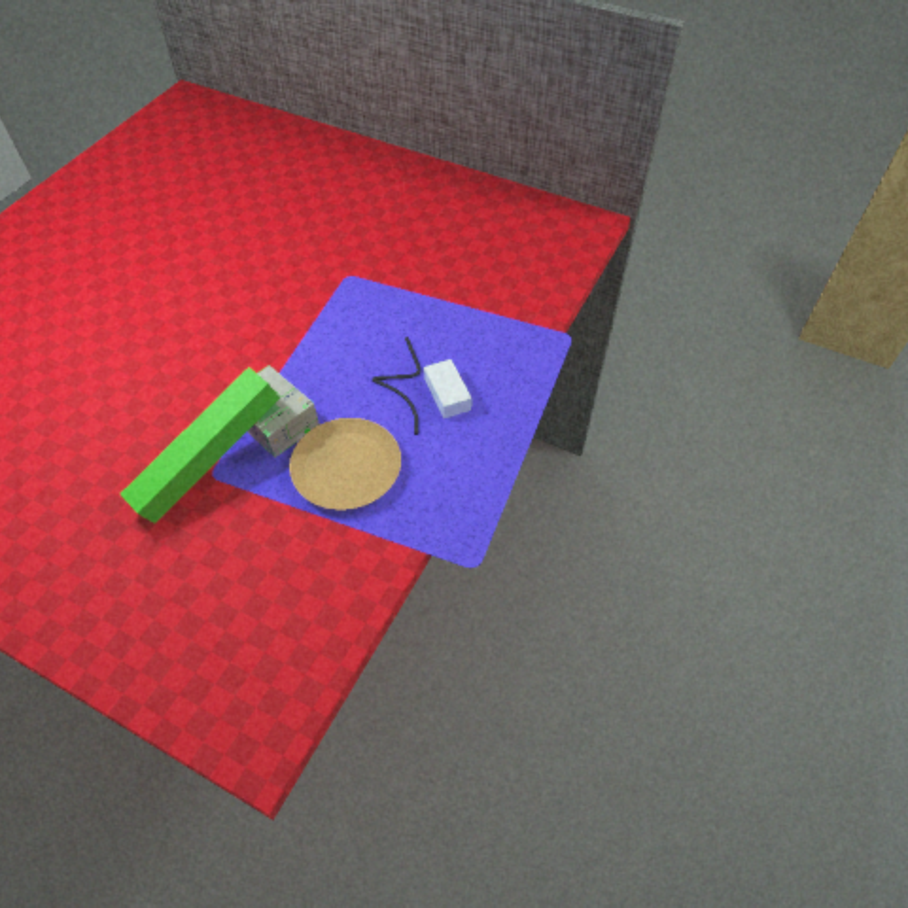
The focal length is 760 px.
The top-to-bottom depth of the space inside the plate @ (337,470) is 1.2 cm.
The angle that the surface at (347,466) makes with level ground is 0 deg.
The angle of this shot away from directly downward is 35 deg.
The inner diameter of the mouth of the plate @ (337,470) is 15.4 cm.
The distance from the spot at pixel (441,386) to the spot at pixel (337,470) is 19.9 cm.
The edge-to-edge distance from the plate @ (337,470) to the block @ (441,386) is 8.5 cm.
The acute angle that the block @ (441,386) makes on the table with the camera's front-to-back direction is 21 deg.
